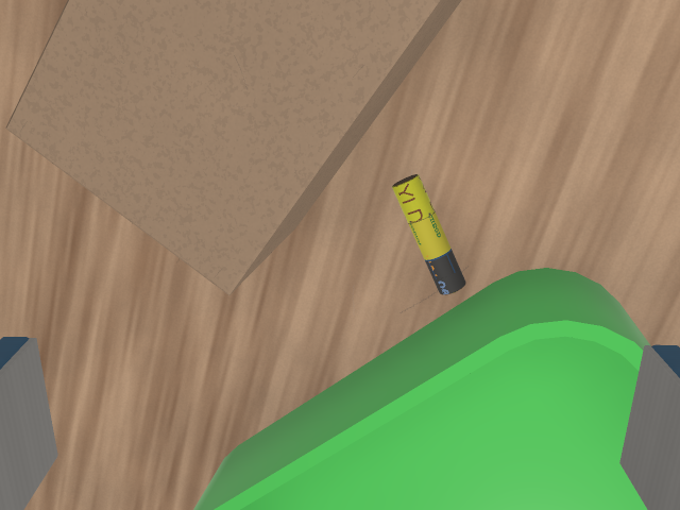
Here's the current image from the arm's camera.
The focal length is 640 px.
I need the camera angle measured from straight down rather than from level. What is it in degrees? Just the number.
20

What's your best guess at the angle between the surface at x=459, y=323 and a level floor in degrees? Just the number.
90

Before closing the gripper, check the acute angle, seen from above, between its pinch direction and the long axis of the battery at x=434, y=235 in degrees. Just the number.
64

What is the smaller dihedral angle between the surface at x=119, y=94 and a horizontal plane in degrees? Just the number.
0

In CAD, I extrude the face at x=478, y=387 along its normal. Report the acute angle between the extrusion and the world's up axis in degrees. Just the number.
0

